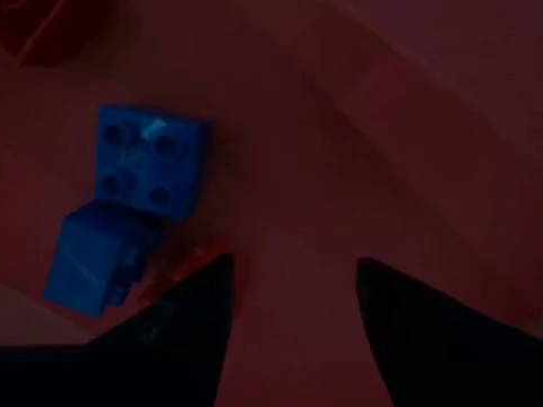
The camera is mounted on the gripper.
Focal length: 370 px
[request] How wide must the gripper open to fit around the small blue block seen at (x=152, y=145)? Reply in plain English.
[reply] The small blue block seen at (x=152, y=145) is approximately 1.3 inches in width.
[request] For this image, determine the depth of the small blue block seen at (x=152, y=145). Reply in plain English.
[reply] Along the camera's viewing axis, the small blue block seen at (x=152, y=145) is 4.4 inches out.
